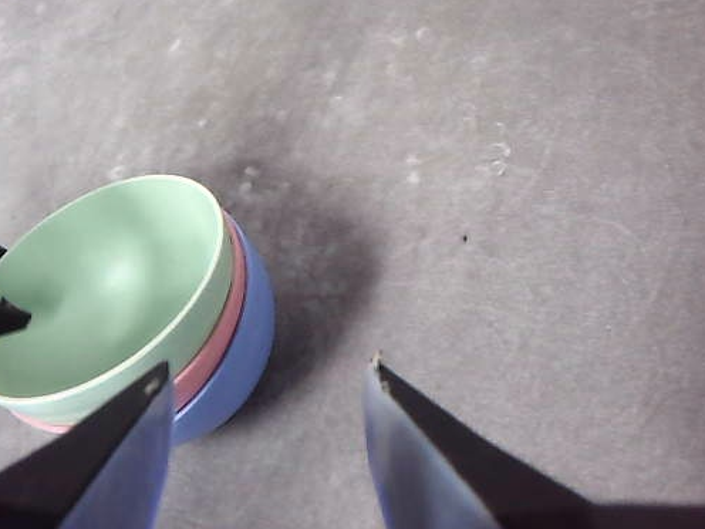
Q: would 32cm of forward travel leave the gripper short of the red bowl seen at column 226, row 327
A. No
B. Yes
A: A.
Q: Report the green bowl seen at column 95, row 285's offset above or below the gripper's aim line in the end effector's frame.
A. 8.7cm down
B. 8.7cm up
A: A.
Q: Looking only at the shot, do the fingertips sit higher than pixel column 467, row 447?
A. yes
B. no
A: A.
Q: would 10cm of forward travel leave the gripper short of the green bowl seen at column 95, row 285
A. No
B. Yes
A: B.
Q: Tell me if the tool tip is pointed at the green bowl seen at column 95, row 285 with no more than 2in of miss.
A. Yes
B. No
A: B.
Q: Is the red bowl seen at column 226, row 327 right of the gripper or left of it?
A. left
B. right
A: A.
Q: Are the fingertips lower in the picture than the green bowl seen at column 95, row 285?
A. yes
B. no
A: A.
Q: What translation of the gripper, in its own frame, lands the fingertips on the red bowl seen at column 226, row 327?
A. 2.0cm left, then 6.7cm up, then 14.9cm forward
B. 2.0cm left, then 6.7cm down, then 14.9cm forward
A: B.
